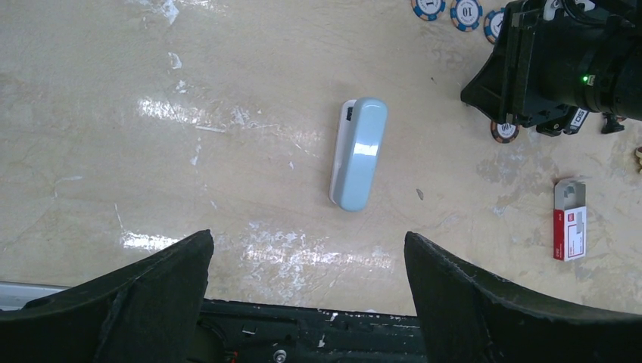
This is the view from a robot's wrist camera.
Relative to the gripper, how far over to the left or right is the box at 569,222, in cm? Close to 31.7 centimetres to the right.
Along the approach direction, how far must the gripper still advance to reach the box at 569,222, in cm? It's 15.3 centimetres.
